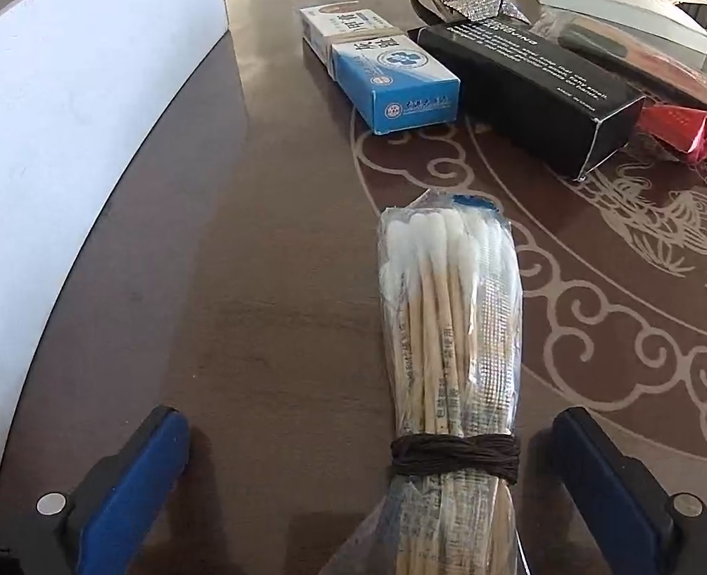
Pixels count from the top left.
How big is the depth gap between the red tied packet at 705,131 and pixel 362,451? 5.2 cm
Find the distance between the black box at 539,96 and the camera. 15.4 cm
State how much farther from the camera pixel 341,120 is than pixel 200,516. 9.5 cm
How distant is the black box at 539,96 from pixel 362,451? 14.9 cm
